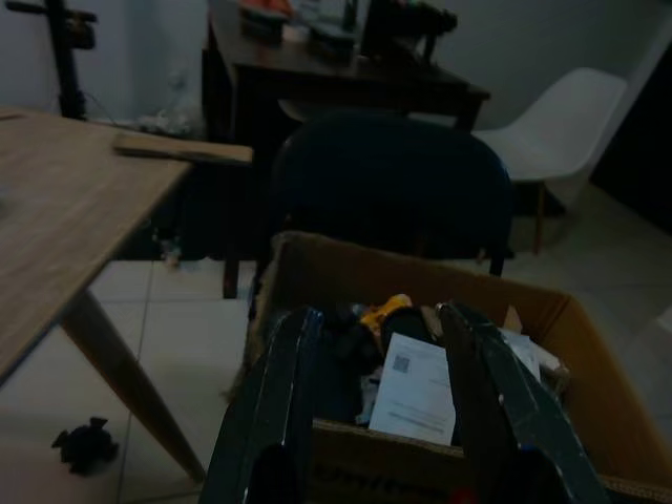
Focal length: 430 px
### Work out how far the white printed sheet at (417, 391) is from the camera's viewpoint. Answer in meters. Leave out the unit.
0.504

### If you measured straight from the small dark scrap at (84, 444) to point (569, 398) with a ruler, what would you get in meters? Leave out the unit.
0.865

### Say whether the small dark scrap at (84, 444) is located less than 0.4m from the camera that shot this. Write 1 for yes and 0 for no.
0

